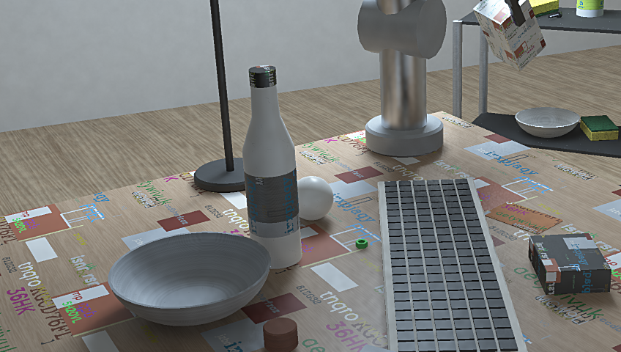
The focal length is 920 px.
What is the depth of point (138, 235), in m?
1.174
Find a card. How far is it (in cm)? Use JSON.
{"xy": [523, 218], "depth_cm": 115.4}
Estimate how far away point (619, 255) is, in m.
1.050
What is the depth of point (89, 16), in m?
3.940
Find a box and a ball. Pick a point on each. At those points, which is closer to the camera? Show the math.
Box: pixel (569, 264), depth ≈ 98.0 cm
Ball: pixel (314, 197), depth ≈ 115.2 cm
Depths: 98.0 < 115.2
Answer: box
